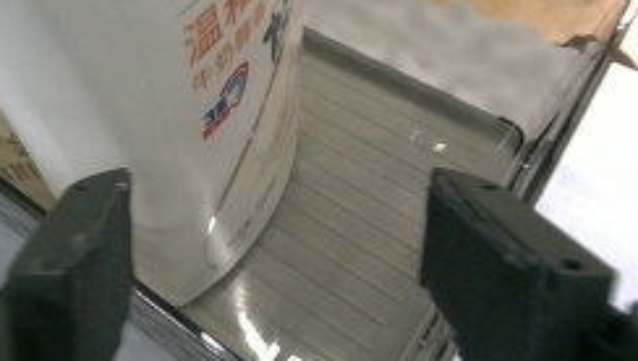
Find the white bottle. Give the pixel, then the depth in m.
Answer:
[108,48], 0.091 m

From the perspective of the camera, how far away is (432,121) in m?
0.24

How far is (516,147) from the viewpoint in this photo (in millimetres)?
236

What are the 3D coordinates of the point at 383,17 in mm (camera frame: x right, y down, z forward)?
(25, -66, 235)

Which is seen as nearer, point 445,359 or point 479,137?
point 445,359

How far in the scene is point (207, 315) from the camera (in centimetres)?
19.3

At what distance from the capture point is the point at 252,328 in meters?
0.19

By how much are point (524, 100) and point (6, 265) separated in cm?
20.4

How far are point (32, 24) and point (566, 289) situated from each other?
8.3cm

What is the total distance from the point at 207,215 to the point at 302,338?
66 millimetres

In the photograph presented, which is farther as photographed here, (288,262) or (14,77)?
(288,262)

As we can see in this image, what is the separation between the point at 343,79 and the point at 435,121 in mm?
42

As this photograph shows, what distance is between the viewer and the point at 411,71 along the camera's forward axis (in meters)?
0.25

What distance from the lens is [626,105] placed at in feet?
0.82

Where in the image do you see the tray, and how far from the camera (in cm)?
(513,145), 23.6 cm

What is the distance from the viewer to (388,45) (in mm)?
245

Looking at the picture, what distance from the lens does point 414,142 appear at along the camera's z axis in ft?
0.77

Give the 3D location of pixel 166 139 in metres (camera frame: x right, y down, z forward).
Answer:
(-0.029, -0.008, 0.104)

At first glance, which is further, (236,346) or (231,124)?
(236,346)
